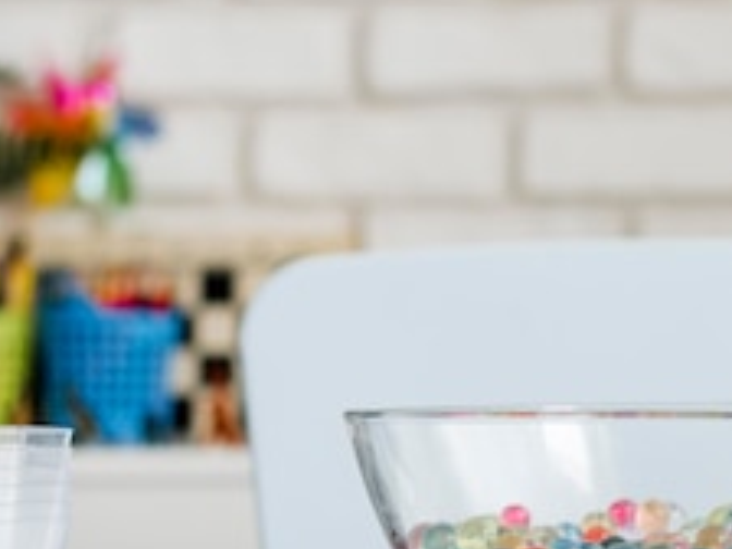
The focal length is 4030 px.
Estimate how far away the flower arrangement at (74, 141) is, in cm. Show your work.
Opposite edges: (10, 128), (159, 128)
Real size ≈ 11.3 cm
Size in pixels = 159 − 10 = 149 px
Depth = focal length × real size / size in pixels = 4030 × 11.3 / 149 = 305.6 cm
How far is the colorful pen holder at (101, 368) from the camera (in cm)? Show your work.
Opposite edges: (76, 280), (76, 440)
Real size ≈ 11.8 cm
Size in pixels = 440 − 280 = 160 px
Depth = focal length × real size / size in pixels = 4030 × 11.8 / 160 = 297.2 cm
